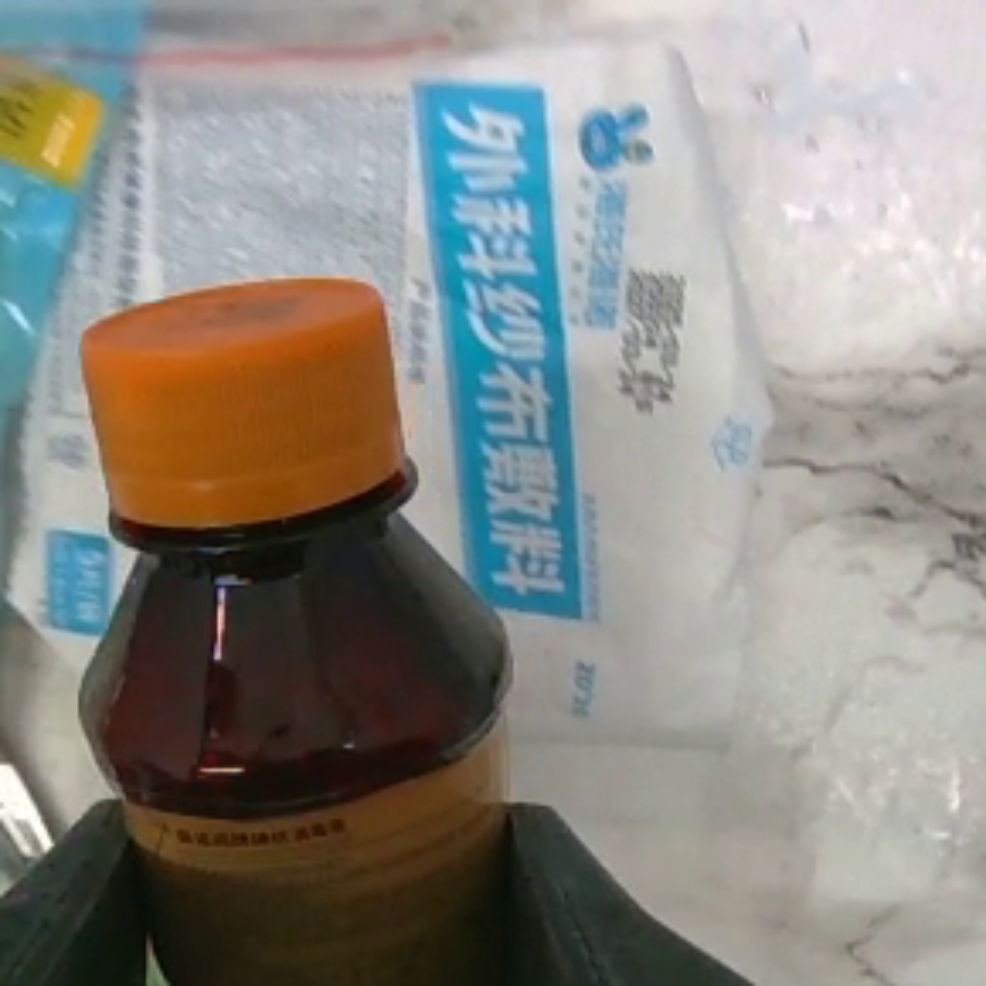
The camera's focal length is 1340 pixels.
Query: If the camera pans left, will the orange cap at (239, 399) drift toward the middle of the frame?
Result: yes
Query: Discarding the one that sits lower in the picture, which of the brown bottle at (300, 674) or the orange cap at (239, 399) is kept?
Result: the orange cap
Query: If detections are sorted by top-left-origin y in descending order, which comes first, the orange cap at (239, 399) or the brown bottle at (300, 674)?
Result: the brown bottle
